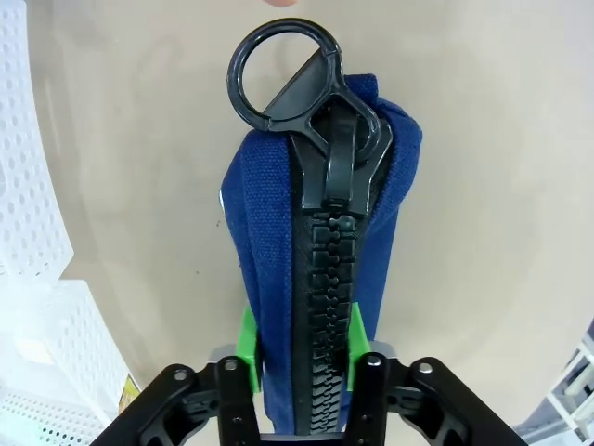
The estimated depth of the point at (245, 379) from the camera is 95 millimetres.
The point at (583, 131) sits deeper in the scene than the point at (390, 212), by 62 millimetres.
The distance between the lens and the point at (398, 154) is 103 millimetres.
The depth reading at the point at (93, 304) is 225 millimetres.
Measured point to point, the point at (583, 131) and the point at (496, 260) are 121 millimetres apart.
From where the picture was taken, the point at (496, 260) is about 222 millimetres away.
